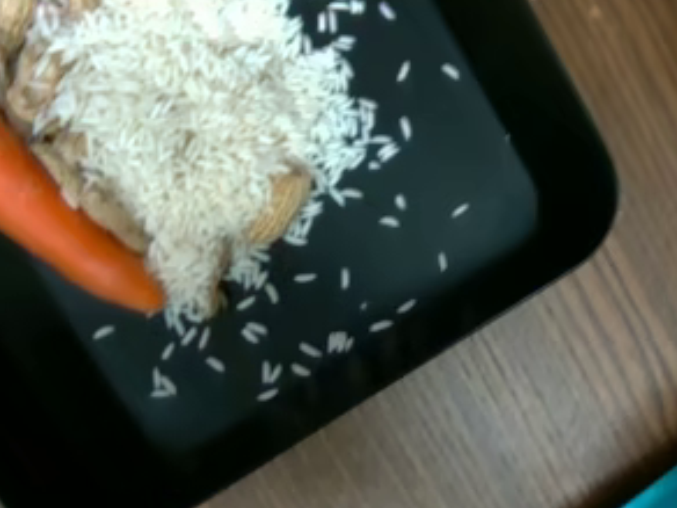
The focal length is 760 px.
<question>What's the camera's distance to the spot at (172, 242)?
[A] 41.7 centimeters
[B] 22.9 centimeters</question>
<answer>[B] 22.9 centimeters</answer>
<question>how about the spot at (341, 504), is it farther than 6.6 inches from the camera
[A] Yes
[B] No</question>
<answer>[A] Yes</answer>
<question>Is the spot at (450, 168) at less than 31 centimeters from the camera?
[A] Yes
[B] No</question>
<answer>[A] Yes</answer>
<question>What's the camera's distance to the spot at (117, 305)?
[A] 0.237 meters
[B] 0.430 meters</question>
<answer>[A] 0.237 meters</answer>
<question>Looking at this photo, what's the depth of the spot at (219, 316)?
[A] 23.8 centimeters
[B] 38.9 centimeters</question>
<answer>[A] 23.8 centimeters</answer>
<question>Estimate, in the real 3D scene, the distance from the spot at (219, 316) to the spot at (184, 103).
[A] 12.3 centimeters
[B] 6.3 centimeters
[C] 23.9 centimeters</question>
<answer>[B] 6.3 centimeters</answer>
